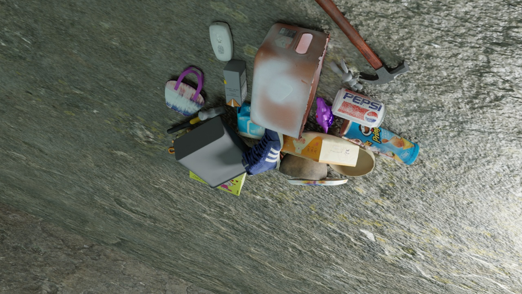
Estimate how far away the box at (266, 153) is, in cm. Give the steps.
Edges: (265, 134), (265, 171)
True span ≈ 13.3 cm
Apparent span = 171 − 134 = 37 px
Focal length ≈ 370 px
Depth = focal length × true span / apparent span = 370 × 13.3 / 37 = 133.0 cm
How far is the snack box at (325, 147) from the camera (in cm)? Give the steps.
Edges: (283, 138), (358, 153)
True span ≈ 23.2 cm
Apparent span = √((358 − 283)² + (153 − 138)²) = 76 px
Depth = focal length × true span / apparent span = 370 × 23.2 / 76 = 112.9 cm
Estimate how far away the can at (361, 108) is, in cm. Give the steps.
Edges: (333, 100), (384, 118)
True span ≈ 15.0 cm
Apparent span = √((384 − 333)² + (118 − 100)²) = 54 px
Depth = focal length × true span / apparent span = 370 × 15.0 / 54 = 102.8 cm
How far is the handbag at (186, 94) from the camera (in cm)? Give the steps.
Edges: (188, 66), (188, 116)
True span ≈ 15.9 cm
Apparent span = 116 − 66 = 50 px
Depth = focal length × true span / apparent span = 370 × 15.9 / 50 = 117.7 cm
